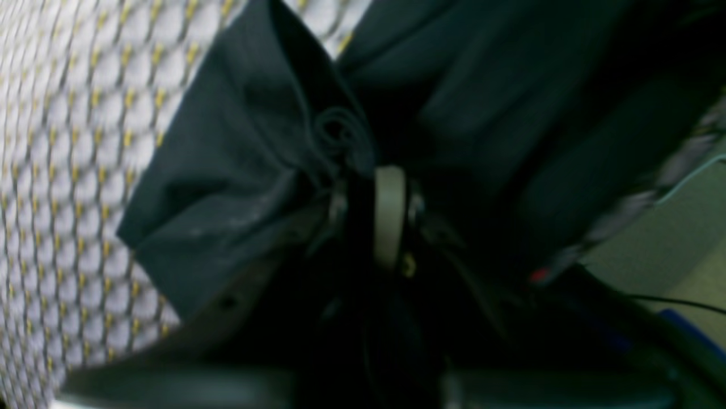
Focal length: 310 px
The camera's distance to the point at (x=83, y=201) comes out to 24 cm.
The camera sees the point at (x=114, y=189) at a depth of 23 cm.
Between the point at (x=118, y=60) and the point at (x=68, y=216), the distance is 13 cm.
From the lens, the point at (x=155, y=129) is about 22 cm away.
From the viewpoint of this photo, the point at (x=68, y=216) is 25 cm away.
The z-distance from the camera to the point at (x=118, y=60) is 22 cm.
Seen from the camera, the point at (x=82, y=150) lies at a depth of 24 cm.
